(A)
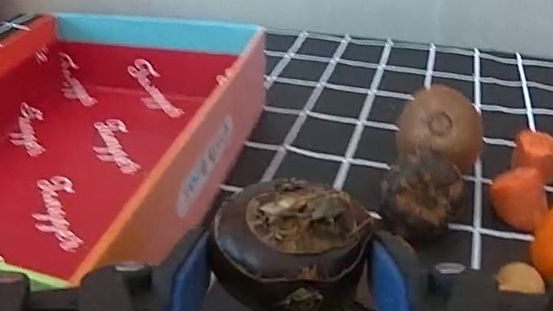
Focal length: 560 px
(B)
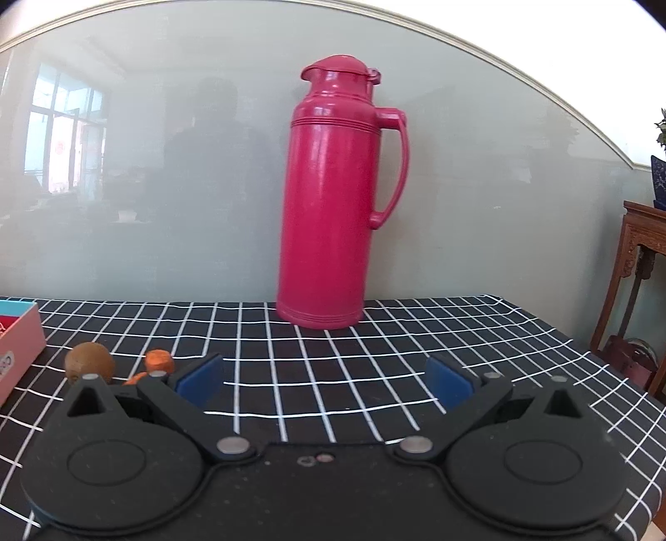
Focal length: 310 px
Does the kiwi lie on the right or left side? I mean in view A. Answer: right
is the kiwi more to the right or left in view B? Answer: left
